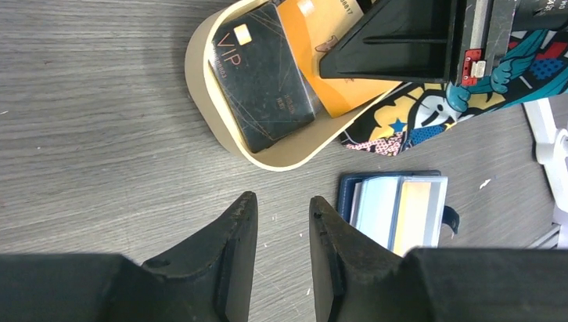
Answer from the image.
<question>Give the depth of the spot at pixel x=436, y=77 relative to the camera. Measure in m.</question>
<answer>0.196</answer>
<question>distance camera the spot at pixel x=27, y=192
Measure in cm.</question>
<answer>17.5</answer>
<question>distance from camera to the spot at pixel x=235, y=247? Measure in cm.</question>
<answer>8.8</answer>
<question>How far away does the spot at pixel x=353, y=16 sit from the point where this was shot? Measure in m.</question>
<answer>0.208</answer>
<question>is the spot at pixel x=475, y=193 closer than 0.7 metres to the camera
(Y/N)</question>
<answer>Y</answer>
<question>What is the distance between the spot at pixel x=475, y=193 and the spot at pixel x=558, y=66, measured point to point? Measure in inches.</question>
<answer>10.2</answer>
